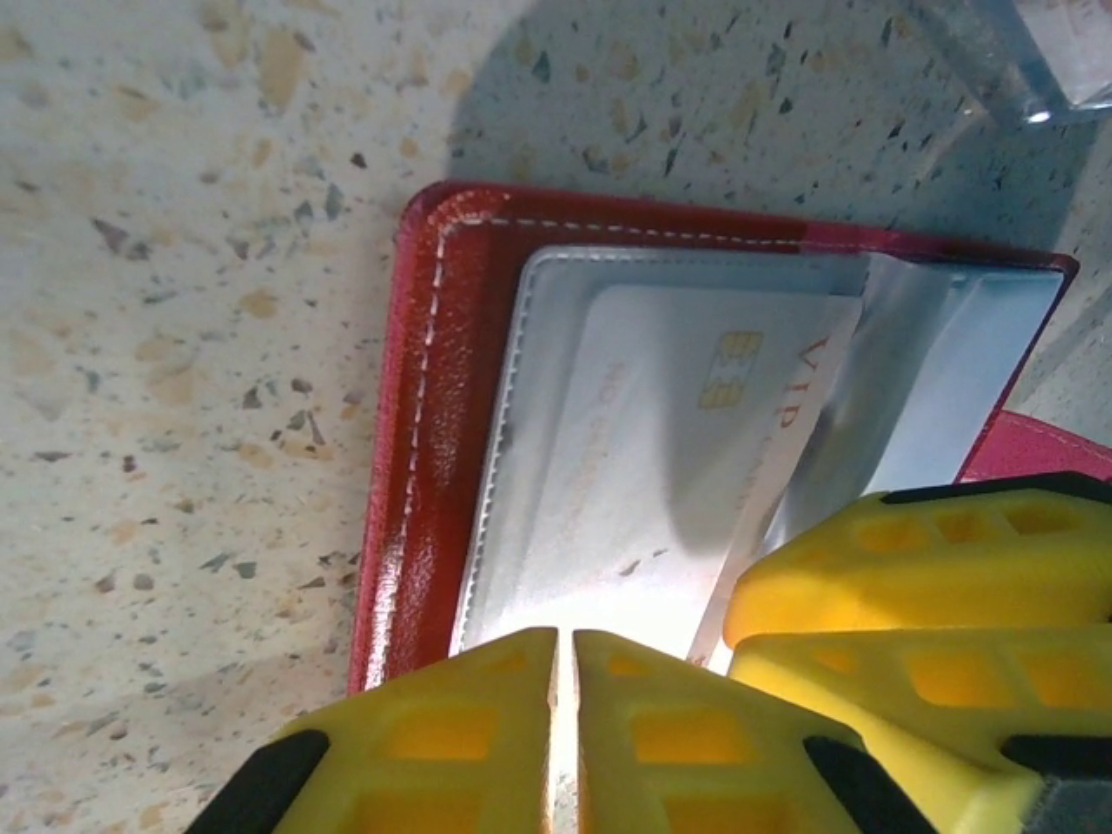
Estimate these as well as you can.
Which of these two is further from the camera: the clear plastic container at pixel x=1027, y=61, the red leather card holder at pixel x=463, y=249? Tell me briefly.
the clear plastic container
